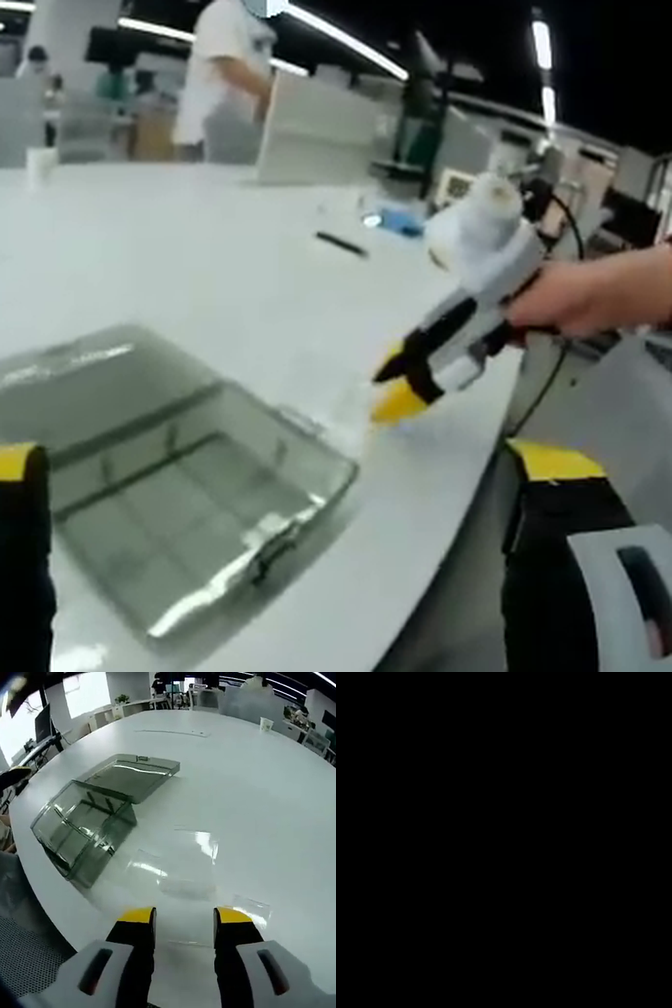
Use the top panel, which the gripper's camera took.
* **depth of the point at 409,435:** 36.3 cm.
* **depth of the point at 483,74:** 458.6 cm.
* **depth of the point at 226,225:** 74.8 cm.
